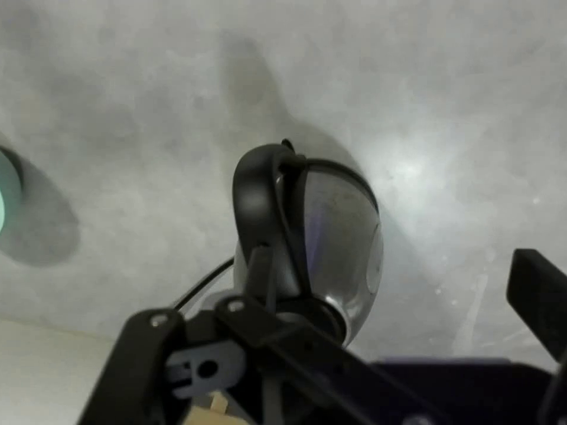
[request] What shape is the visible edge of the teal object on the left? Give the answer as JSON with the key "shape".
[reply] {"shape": "rounded"}
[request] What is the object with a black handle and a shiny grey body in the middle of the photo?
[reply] It is a kettle.
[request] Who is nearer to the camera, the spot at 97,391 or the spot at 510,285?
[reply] The spot at 97,391
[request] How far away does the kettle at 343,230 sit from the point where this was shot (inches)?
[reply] 15.8 inches
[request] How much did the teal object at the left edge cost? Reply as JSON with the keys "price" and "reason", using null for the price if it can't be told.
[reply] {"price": null, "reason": "The photo does not show what it cost."}
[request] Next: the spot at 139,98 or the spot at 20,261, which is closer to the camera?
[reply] The spot at 139,98
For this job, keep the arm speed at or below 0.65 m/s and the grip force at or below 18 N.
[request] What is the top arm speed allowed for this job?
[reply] 0.65 m/s
